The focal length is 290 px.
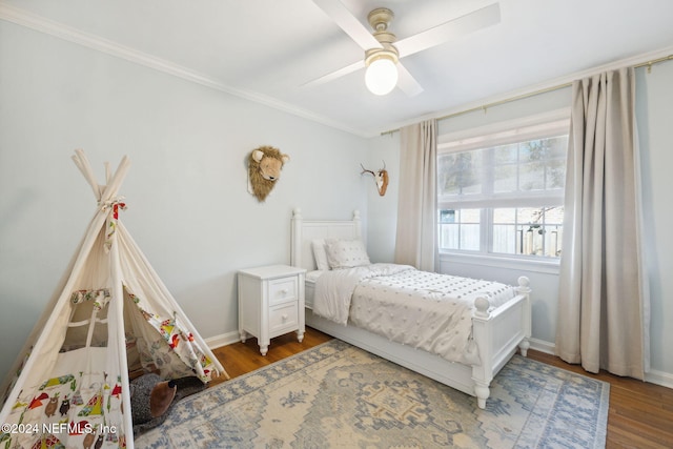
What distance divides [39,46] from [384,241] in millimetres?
3670

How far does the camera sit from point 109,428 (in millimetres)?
1354

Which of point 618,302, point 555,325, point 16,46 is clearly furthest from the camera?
point 555,325

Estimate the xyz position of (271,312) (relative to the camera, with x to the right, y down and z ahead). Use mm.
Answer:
(-593, 810, 2615)

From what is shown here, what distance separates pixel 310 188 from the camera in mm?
3502

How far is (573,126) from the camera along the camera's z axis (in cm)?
245

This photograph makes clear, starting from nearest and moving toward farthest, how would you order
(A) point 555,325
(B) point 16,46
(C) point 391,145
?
(B) point 16,46, (A) point 555,325, (C) point 391,145

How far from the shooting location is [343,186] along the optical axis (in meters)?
3.91

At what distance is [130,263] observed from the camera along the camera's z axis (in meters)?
1.81

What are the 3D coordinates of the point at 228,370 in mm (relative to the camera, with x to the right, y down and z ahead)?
(-872, 1183, 2307)

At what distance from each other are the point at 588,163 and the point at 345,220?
2.55 m

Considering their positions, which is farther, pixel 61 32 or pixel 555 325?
pixel 555 325

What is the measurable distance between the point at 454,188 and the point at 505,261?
976 millimetres

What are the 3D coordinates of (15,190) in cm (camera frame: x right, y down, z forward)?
(-204, -21, 181)

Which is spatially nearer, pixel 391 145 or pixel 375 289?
pixel 375 289

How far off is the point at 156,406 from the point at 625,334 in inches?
133

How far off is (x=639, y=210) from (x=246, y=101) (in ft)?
11.4

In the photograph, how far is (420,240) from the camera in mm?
3439

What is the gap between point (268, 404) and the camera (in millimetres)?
1874

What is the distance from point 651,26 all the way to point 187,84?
136 inches

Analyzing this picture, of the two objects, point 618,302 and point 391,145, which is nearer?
point 618,302

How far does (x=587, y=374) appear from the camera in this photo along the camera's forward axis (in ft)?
7.37

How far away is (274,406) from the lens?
6.08ft
